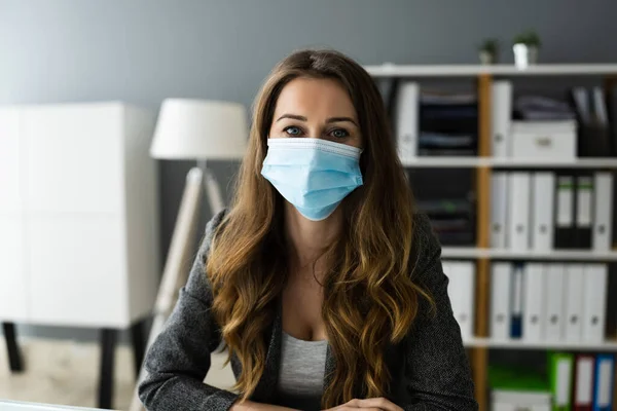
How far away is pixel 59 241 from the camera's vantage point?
9.00 feet

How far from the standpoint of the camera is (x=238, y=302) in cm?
128

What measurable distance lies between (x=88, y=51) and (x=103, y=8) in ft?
0.74

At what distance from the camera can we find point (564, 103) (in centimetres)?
247

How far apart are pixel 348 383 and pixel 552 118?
1.66 meters

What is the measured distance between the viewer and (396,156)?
1.31 m

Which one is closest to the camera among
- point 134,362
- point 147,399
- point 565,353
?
point 147,399

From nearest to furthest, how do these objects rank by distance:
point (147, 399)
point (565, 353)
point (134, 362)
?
point (147, 399) < point (565, 353) < point (134, 362)

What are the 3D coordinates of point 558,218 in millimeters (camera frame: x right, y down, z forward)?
(1001, 51, 2486)

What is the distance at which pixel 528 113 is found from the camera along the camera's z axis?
2.47 m

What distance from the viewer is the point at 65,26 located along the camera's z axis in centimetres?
314

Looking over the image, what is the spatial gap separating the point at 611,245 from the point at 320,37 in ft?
5.17

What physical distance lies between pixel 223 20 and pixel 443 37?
1051mm

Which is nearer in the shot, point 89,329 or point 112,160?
point 112,160

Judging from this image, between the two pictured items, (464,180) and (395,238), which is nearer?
(395,238)

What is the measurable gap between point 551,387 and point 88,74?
2.60 meters

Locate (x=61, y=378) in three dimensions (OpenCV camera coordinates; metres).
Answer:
(-1.23, 0.86, 3.10)

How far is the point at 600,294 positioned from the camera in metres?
2.48

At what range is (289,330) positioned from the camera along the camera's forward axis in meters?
1.32

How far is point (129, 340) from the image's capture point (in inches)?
124

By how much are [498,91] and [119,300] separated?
182 centimetres

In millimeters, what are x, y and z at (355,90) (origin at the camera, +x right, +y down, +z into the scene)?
(92, -226, 1224)

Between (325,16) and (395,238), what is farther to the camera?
(325,16)
